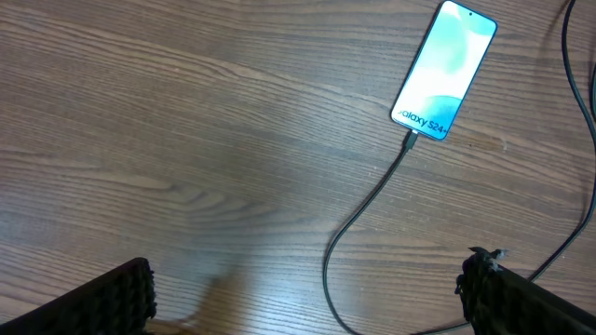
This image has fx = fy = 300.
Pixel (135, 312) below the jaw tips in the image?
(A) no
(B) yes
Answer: B
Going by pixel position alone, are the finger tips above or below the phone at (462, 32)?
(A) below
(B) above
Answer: A
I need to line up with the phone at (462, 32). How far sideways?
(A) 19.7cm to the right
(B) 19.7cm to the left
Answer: A
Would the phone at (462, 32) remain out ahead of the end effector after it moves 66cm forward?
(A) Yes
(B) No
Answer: B
